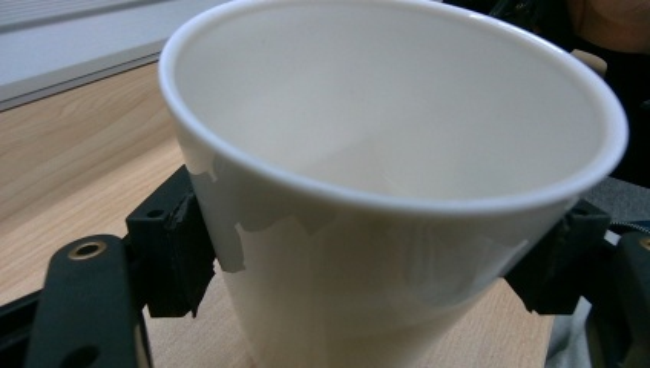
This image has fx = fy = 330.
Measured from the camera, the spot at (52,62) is 214 millimeters away.
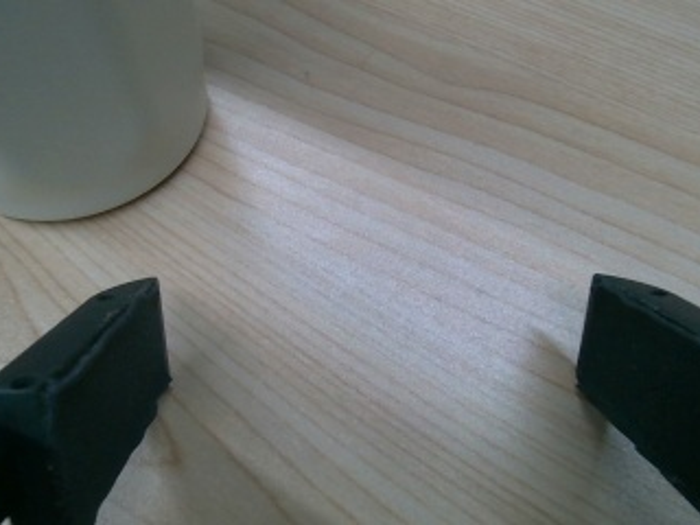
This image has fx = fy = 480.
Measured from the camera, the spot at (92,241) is 112 millimeters away.
